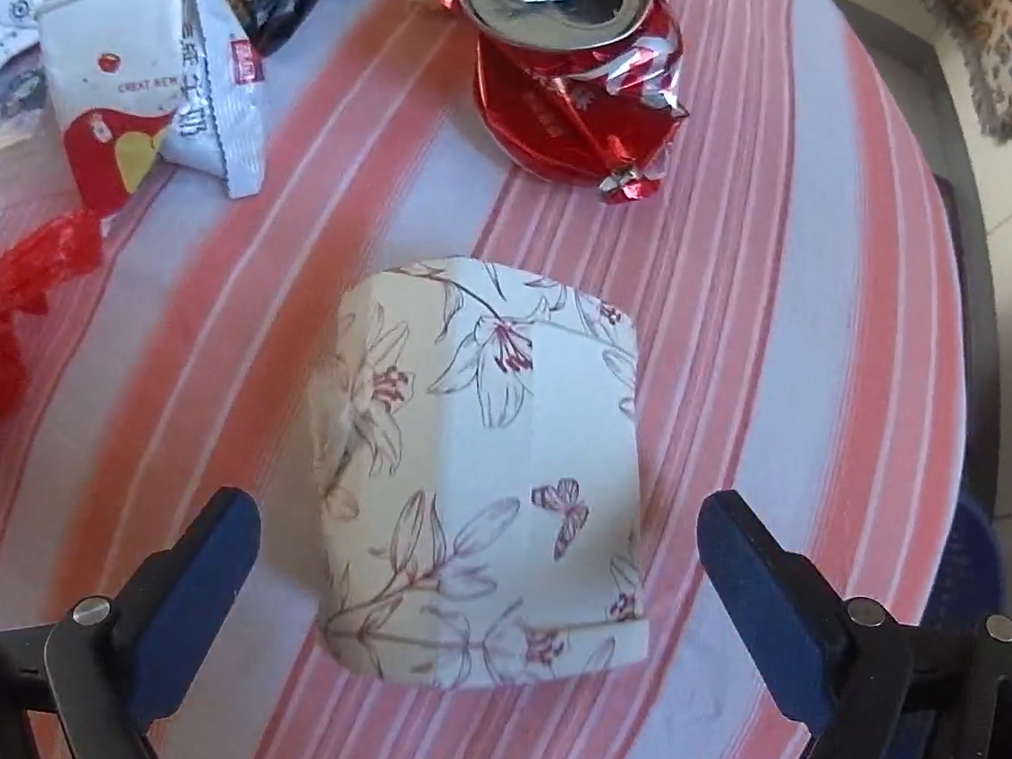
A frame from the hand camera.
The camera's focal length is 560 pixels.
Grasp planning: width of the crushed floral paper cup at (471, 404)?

65 mm.

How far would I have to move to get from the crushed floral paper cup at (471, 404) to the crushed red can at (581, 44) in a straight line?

90 mm.

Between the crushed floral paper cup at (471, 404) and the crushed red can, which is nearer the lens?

The crushed floral paper cup.

